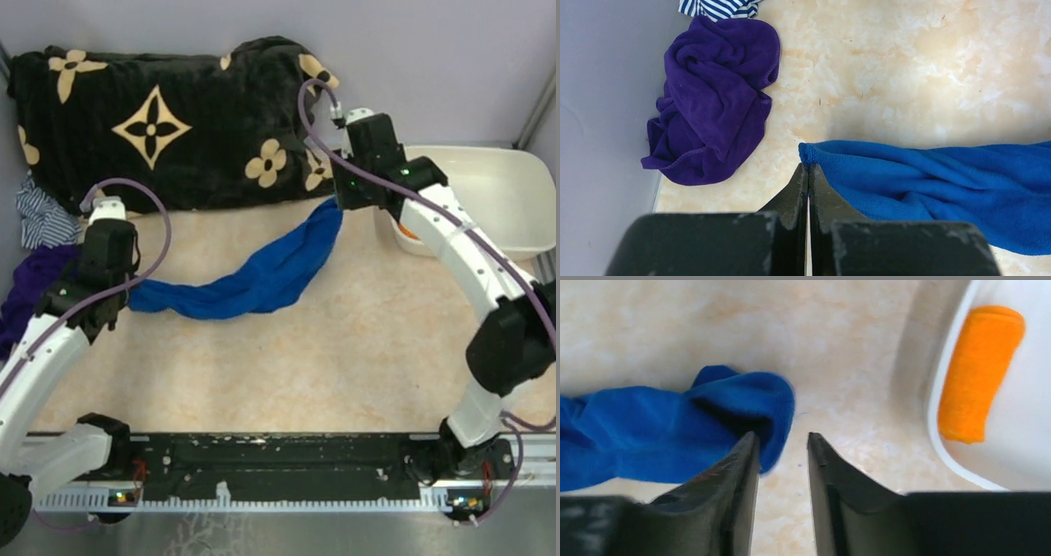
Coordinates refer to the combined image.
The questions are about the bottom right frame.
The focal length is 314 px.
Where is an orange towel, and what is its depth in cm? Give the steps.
Pixel: (981, 370)
Edge pixels: (951, 440), (1003, 306)
Size in pixels = sqrt((1003 - 951)^2 + (440 - 306)^2) = 144 px
Real size: about 13.4 cm
Distance = focal length * real size / size in pixels = 314 * 13.4 / 144 = 29.2 cm
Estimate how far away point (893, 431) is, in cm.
35.6
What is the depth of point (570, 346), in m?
0.37
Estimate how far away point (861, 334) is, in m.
0.35
